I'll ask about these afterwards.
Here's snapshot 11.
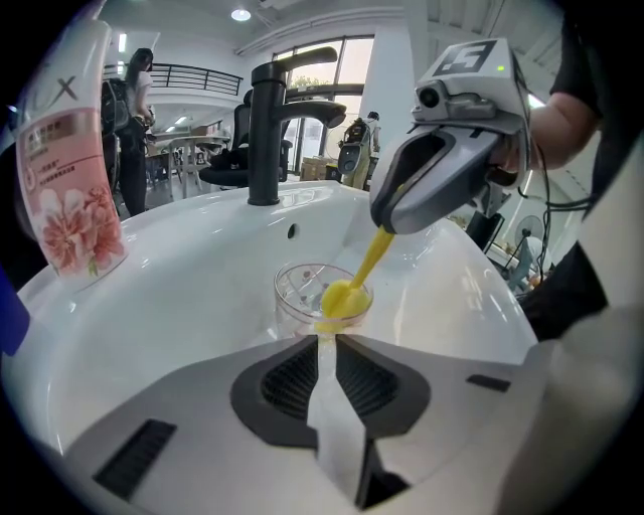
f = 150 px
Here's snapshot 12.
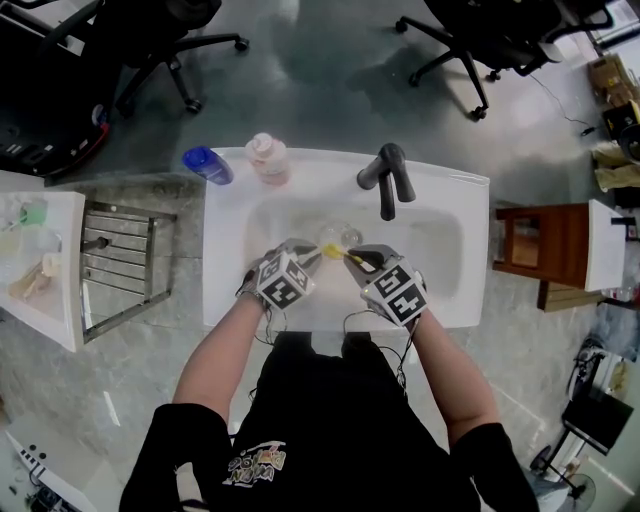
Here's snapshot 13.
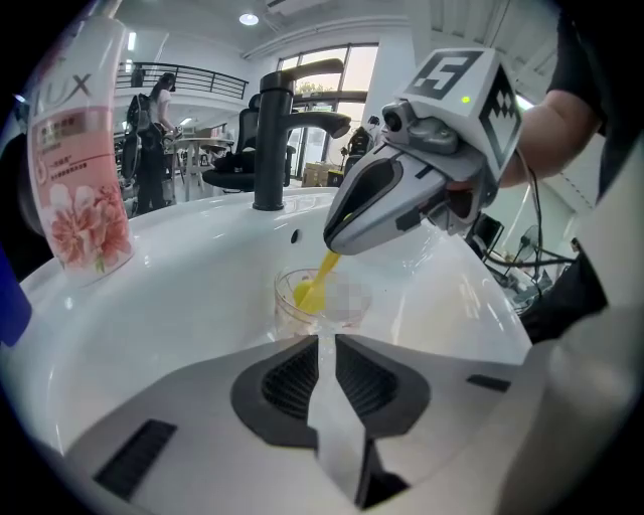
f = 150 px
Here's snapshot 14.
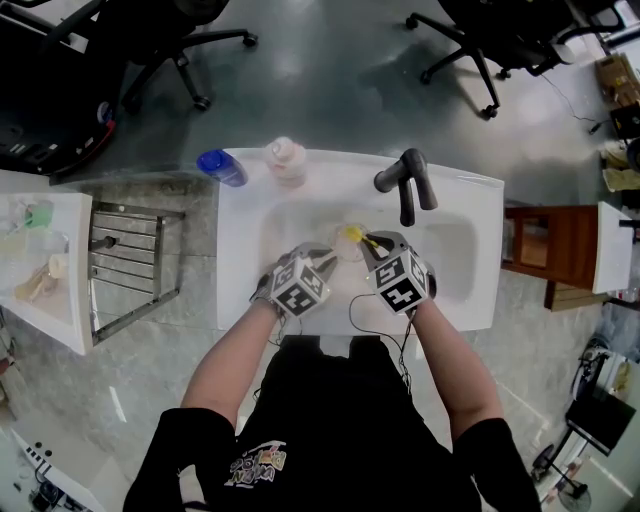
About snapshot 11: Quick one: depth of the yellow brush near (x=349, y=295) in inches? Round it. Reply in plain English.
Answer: I'd estimate 5 inches.
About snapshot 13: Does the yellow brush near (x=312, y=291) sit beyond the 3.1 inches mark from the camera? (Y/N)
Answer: Y
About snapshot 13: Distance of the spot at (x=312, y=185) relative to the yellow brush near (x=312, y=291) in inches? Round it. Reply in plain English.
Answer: Just about 141 inches.
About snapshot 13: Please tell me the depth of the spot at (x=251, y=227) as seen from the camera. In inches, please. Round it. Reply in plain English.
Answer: I'd say 6 inches.
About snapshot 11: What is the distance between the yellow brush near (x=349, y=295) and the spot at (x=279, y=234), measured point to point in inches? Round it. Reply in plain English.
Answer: My estimate is 4 inches.
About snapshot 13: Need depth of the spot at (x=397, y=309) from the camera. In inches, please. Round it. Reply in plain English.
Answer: 10 inches or so.
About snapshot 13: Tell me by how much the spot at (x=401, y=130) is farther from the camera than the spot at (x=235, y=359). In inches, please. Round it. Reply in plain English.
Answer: Roughly 1 inch.
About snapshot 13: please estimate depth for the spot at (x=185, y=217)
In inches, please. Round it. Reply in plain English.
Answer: Depth: 5 inches.
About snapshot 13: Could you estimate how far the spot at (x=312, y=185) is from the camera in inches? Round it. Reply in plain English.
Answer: The camera is 130 inches from the spot at (x=312, y=185).
